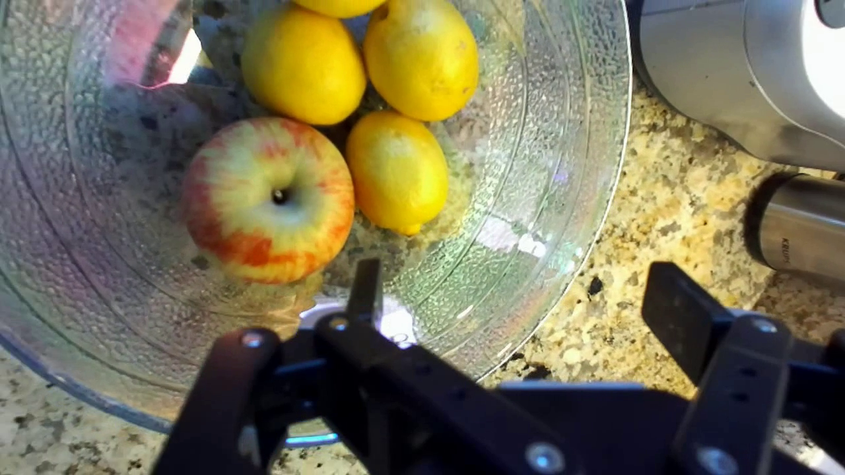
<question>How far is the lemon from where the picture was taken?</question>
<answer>0.25 m</answer>
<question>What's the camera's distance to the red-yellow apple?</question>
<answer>0.23 m</answer>
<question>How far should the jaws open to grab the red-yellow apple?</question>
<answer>0.08 m</answer>
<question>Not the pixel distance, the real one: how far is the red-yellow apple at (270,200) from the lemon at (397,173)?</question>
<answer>0.07 m</answer>
